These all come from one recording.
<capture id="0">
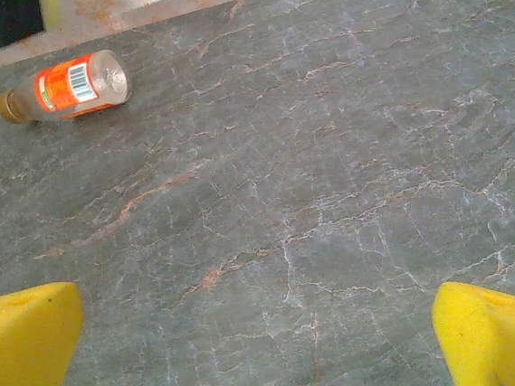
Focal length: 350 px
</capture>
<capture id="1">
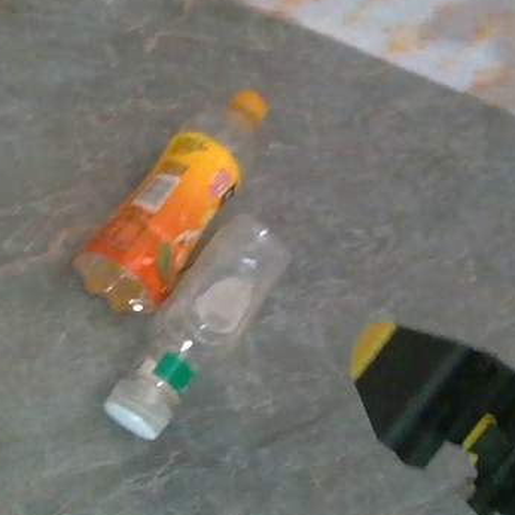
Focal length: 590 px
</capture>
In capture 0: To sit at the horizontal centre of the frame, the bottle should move right.
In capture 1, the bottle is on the left.
